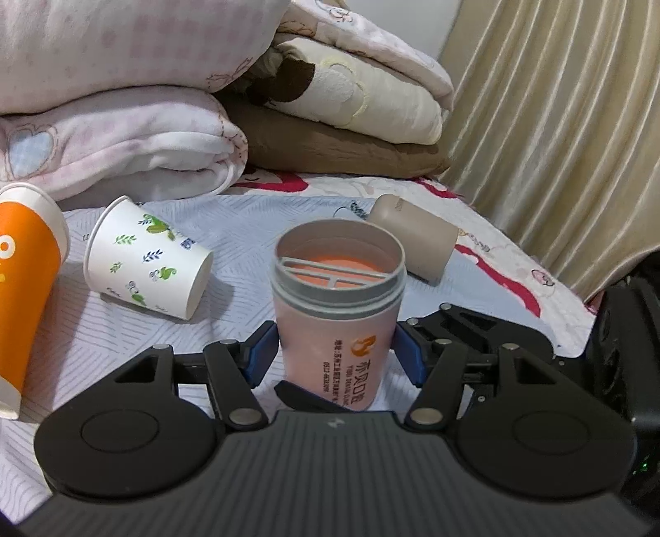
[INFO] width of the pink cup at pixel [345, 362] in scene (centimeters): 5
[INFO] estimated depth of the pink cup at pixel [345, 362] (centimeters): 12
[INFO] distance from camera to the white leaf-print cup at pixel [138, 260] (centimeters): 17
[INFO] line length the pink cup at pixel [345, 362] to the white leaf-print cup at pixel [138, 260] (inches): 6
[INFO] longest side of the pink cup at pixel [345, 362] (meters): 0.08
